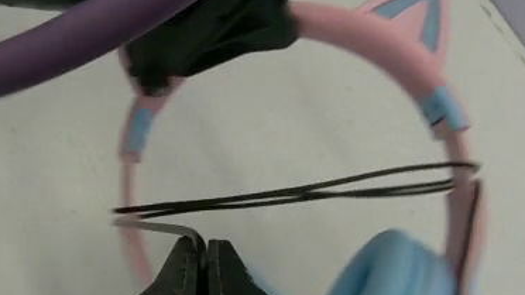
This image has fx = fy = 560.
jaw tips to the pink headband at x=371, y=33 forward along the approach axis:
0.138 m
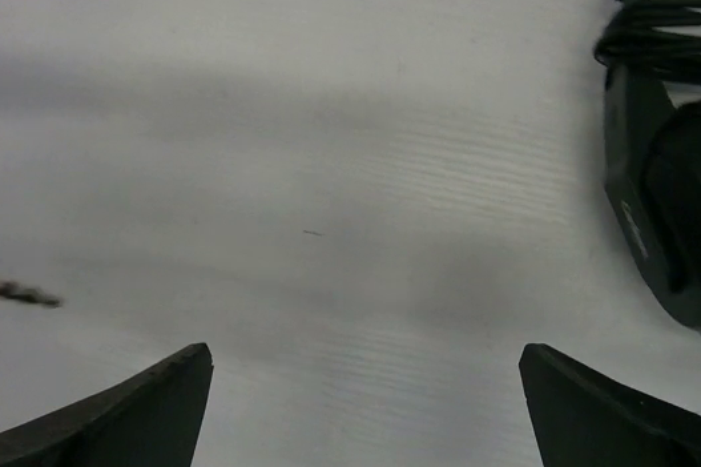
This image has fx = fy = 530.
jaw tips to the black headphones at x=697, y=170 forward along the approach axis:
0.053 m
